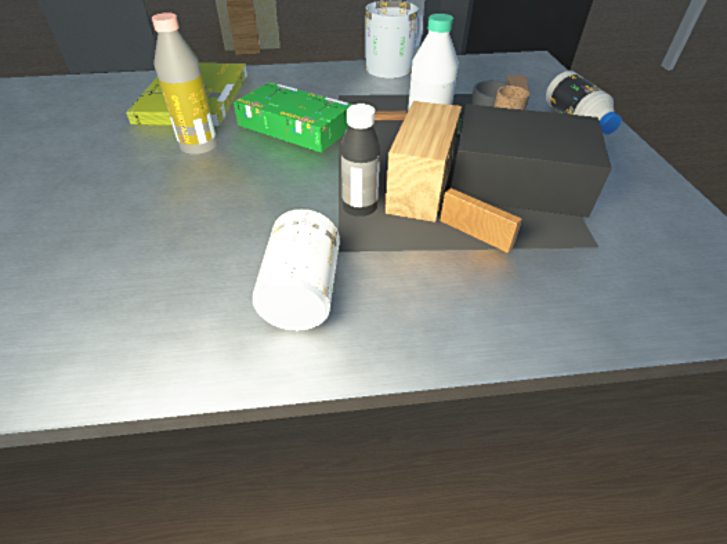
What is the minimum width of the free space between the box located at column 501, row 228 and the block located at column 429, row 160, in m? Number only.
0.006
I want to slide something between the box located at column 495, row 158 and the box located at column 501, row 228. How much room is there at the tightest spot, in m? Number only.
0.038
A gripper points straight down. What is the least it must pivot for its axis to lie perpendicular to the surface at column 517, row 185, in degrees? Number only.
90
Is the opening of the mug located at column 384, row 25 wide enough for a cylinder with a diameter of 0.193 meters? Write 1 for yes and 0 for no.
0
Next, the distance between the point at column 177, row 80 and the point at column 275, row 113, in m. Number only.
0.143
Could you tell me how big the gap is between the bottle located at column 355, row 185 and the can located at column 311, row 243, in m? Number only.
0.085
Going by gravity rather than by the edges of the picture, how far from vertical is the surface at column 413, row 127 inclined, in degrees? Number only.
90
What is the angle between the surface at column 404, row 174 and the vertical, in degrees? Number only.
0
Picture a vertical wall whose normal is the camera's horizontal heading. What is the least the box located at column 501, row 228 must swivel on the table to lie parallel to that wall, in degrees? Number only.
39
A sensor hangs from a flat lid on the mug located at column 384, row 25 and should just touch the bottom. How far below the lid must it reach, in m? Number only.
0.098
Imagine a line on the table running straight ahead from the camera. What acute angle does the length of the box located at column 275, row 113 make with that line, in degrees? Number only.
60
